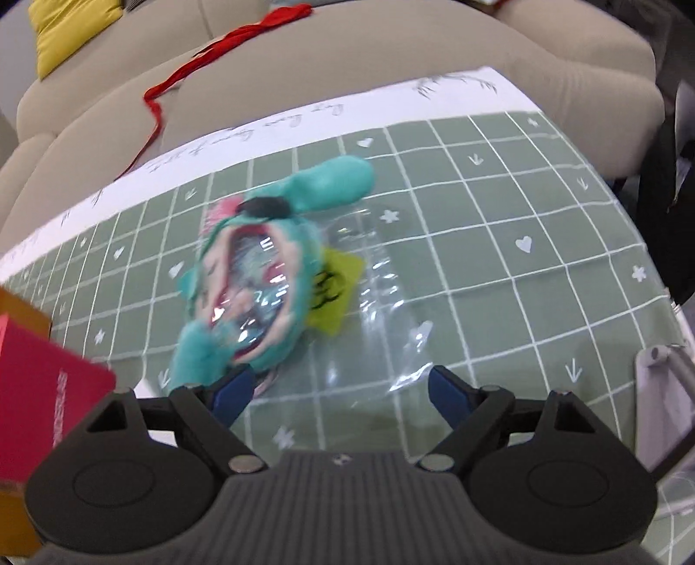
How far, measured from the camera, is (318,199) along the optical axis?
7.11 inches

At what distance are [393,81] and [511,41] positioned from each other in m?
0.301

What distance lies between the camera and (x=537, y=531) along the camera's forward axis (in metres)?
0.035

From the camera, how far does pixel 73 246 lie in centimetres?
32.6

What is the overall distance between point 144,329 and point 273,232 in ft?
0.517

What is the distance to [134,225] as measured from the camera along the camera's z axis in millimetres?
306

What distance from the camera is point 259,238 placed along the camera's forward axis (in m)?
0.180

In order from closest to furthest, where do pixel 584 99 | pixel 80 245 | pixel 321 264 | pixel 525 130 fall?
pixel 321 264, pixel 525 130, pixel 80 245, pixel 584 99

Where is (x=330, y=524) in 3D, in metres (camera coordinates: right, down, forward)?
(-0.002, 0.035, 0.041)

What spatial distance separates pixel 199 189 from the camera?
30.6 centimetres

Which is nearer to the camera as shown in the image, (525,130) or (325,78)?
(525,130)

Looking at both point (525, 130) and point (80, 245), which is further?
point (80, 245)

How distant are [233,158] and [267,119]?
0.074 metres

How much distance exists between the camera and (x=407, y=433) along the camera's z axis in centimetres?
16.9

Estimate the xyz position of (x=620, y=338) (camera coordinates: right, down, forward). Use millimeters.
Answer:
(191, 32, 161)

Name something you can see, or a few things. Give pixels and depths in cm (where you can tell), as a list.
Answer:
- yellow tag (336,283): 17.5 cm
- crinkled clear wrapper (391,313)
- plush (256,278): 17.9 cm

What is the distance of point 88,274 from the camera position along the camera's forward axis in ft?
0.949

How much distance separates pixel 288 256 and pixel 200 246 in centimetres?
14.1
